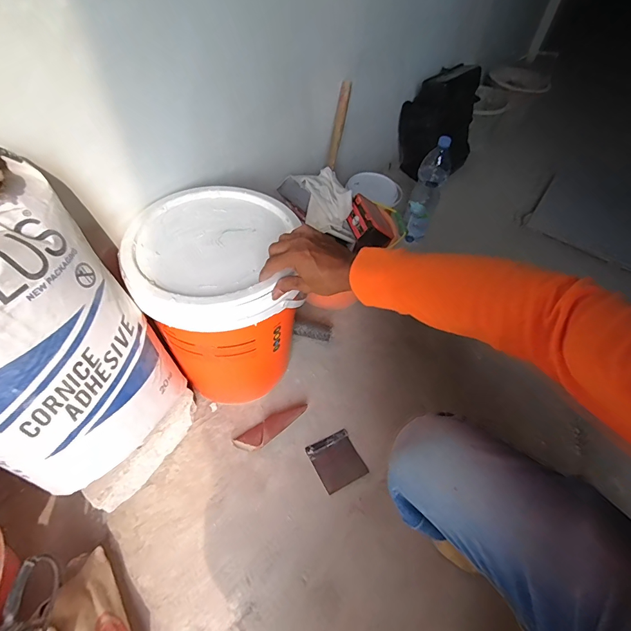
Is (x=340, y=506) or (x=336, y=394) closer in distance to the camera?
(x=340, y=506)

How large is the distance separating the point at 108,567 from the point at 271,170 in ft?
2.919

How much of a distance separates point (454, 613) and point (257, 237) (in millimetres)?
736

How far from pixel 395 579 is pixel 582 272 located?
1.250 meters

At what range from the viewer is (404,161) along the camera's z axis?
59.59 inches

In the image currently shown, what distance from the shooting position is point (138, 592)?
65.6 centimetres

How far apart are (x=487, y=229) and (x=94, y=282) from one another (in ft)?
4.841

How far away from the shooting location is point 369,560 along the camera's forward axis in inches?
27.58

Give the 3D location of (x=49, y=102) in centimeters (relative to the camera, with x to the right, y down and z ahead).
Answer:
(-35.0, -28.0, 49.8)

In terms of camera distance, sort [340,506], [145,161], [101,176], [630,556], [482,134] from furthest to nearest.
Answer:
1. [482,134]
2. [340,506]
3. [145,161]
4. [101,176]
5. [630,556]

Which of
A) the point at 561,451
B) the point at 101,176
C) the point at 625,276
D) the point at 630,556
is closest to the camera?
the point at 630,556

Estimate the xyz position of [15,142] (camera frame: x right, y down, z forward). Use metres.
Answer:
(-0.386, -0.223, 0.487)

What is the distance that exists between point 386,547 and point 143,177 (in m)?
0.813

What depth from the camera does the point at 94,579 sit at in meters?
0.615

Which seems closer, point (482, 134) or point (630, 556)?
point (630, 556)

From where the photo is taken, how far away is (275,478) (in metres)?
0.779

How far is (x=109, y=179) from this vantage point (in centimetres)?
61.7

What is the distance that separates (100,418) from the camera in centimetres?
57.0

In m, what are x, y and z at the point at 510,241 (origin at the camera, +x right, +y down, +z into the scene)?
(0.779, -0.295, 1.510)

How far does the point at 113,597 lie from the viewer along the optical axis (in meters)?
0.611

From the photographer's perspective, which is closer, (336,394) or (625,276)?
(336,394)

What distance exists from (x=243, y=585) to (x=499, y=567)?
1.560 ft

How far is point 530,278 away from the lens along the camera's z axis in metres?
0.377
